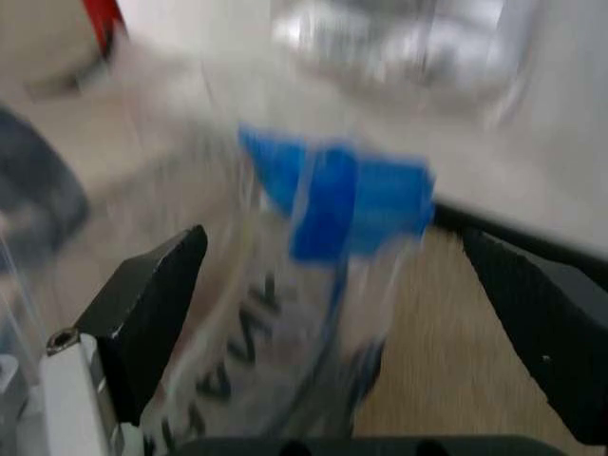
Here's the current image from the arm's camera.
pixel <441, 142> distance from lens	47.0 centimetres
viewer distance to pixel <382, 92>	48.9 centimetres
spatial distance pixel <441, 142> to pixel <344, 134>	17.6 centimetres
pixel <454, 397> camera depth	37.6 centimetres
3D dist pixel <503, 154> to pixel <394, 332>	23.9 centimetres
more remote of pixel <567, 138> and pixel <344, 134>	pixel <344, 134>
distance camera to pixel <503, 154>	42.3 centimetres
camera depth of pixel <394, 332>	43.5 centimetres
